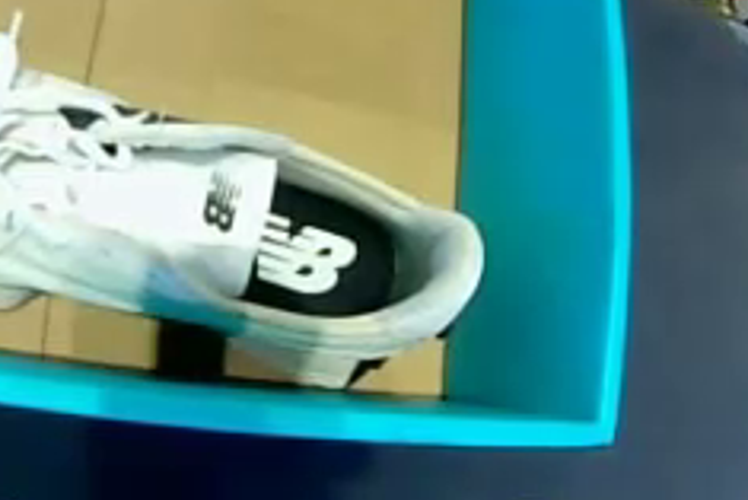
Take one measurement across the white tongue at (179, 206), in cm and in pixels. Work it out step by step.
Physical span ~ 6.8 cm
Opposite edges: (82, 179), (263, 230)
Span in pixels = sqrt((263 - 82)**2 + (230 - 179)**2) = 188 px
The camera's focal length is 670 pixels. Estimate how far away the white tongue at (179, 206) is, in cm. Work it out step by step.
Depth = focal length * physical span / span in pixels = 670 * 6.8 / 188 = 24.2 cm
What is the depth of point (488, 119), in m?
0.342
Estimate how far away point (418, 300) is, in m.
0.238
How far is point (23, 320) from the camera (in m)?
0.309
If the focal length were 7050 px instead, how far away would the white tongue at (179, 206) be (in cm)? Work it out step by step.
Depth = focal length * physical span / span in pixels = 7050 * 6.8 / 188 = 255.0 cm
